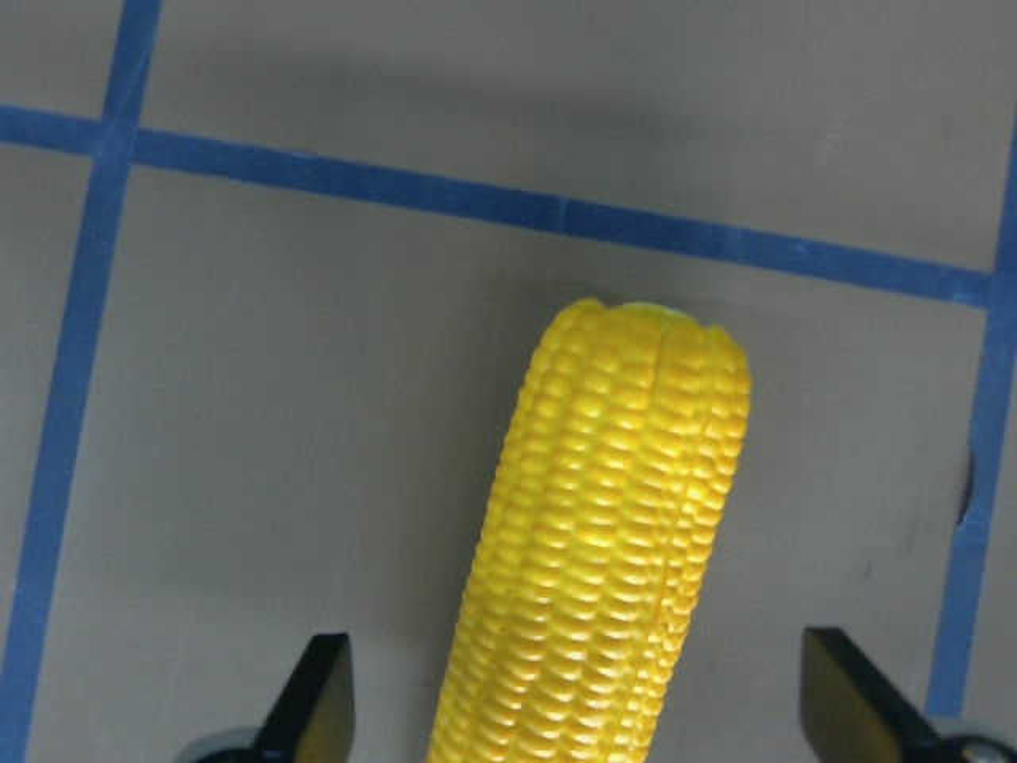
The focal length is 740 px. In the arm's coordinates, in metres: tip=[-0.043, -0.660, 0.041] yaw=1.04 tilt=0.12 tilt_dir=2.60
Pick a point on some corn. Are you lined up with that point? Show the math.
Corn: pixel (626, 429)
Going straight down, the gripper lands at: (569, 647)
Gap right in the picture ≈ 0.011 m
Gap up in the picture ≈ 0.048 m
Picture right, in the arm's axes = (cos(yaw), sin(yaw)) = (cos(1.04), sin(1.04)) = (0.506, 0.862)
Picture up, in the arm's axes = (-sin(yaw), cos(yaw)) = (-0.862, 0.506)
Move = gap right * picture right + gap up * picture up = 0.011 * (0.506, 0.862) + 0.048 * (-0.862, 0.506) = (-0.036, 0.034) m
Target = tip + move = (-0.043, -0.660) + (-0.036, 0.034) = (-0.079, -0.626) m
Length of the move = sqrt((-0.036)^2 + 0.034^2) = 0.050 m
Lined up (within 0.02 m)? 0.050 >= 0.02, so no
